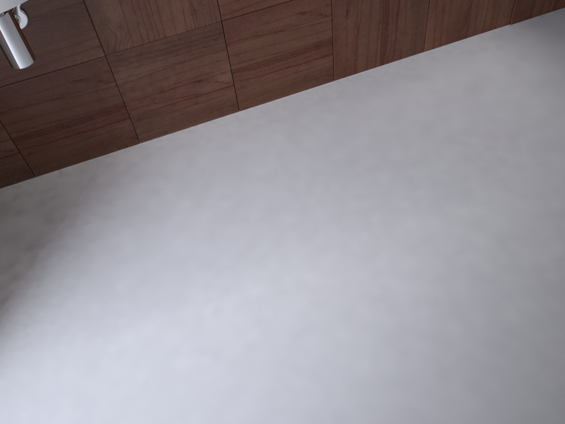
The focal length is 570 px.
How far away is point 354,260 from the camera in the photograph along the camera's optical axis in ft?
4.53

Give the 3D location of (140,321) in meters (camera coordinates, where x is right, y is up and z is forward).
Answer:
(-0.33, -0.25, 1.33)

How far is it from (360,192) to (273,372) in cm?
54

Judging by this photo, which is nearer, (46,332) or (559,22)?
(46,332)

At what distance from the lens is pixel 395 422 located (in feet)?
3.73

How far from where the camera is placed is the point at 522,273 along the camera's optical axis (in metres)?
1.32

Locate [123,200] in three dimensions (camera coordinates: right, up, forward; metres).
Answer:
(-0.44, 0.03, 1.57)

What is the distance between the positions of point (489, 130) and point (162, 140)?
94cm

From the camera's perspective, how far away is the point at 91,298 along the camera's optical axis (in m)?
1.38

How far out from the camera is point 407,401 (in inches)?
45.6

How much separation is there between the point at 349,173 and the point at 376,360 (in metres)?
0.54

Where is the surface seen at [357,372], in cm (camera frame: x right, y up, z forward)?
(16, -33, 121)

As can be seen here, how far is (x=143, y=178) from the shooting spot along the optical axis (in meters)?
1.61

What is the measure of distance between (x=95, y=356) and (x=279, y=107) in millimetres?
893

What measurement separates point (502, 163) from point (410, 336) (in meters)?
0.57

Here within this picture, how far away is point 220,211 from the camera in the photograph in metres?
1.51

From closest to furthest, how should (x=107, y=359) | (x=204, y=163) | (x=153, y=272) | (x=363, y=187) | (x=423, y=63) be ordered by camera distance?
(x=107, y=359)
(x=153, y=272)
(x=363, y=187)
(x=204, y=163)
(x=423, y=63)

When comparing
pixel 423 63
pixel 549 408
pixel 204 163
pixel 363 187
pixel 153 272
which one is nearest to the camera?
pixel 549 408

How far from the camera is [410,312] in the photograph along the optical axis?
1.28 meters

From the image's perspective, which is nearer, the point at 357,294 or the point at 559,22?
the point at 357,294

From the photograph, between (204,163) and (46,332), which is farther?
(204,163)

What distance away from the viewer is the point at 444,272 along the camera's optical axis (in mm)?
1335

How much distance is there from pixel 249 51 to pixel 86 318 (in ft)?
2.74
